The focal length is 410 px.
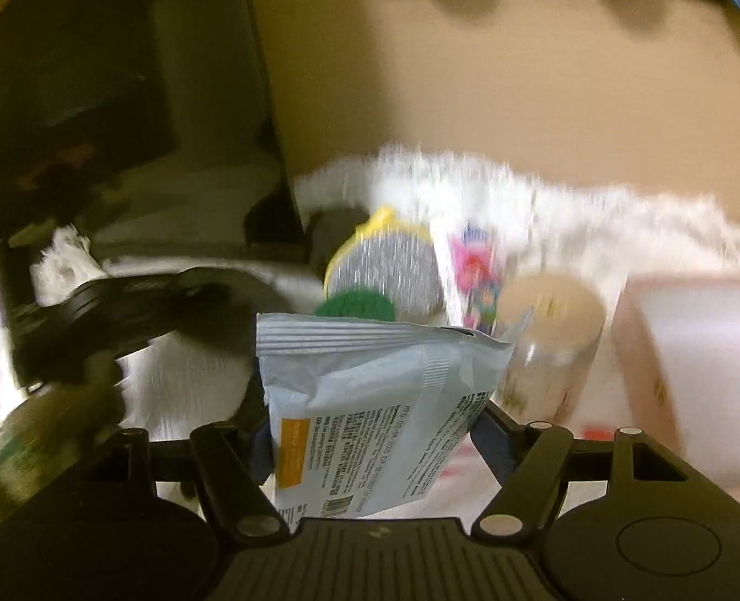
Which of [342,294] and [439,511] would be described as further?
[342,294]

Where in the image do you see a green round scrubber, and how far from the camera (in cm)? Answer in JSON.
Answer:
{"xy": [356, 304], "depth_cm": 31.0}

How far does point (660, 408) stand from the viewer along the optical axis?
0.697 ft

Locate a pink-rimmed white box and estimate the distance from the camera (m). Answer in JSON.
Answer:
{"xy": [717, 354], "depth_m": 0.277}

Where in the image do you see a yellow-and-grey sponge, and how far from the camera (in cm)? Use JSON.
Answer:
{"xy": [392, 271], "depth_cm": 33.8}

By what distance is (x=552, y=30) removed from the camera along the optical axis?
263 millimetres

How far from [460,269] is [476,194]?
7.2 centimetres

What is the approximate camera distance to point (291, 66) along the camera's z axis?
359 millimetres

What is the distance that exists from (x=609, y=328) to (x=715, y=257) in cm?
13.1

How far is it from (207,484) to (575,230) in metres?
0.353

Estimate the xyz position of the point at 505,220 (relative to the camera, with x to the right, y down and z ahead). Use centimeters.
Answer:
(12.0, -7.1, 34.6)

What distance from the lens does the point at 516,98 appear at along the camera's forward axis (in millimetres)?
312

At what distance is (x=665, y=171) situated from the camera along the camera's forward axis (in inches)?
11.46

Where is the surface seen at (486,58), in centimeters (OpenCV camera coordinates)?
(9.8, -20.8, 30.0)

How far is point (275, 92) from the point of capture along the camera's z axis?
0.379 meters

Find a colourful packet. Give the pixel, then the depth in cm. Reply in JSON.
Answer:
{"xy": [472, 277], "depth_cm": 34.0}

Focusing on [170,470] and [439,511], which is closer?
[170,470]

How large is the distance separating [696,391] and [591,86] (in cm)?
27.4

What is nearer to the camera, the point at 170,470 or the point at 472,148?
the point at 170,470

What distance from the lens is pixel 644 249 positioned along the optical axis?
31.5 cm

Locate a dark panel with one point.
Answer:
(100, 73)

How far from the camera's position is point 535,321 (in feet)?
0.756

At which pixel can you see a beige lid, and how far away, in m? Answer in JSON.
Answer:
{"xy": [546, 321], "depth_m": 0.230}
